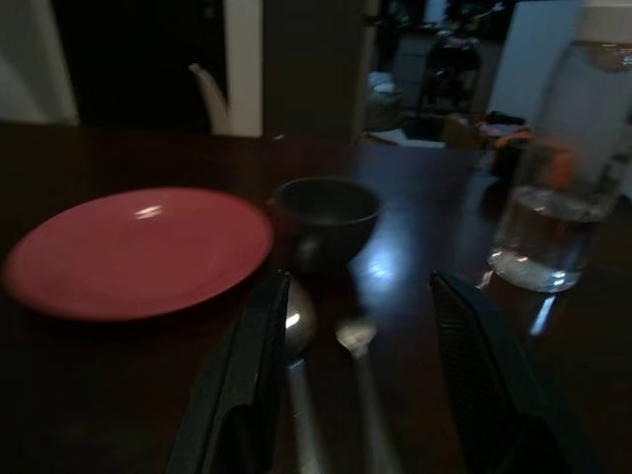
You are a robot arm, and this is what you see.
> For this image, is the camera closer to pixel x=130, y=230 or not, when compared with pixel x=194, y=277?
No.
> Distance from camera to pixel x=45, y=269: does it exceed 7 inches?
Yes.
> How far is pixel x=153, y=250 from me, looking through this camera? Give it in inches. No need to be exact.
14
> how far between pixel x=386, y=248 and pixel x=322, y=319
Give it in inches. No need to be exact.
5
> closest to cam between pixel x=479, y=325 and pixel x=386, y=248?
pixel x=479, y=325
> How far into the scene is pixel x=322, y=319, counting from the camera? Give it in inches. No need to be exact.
11
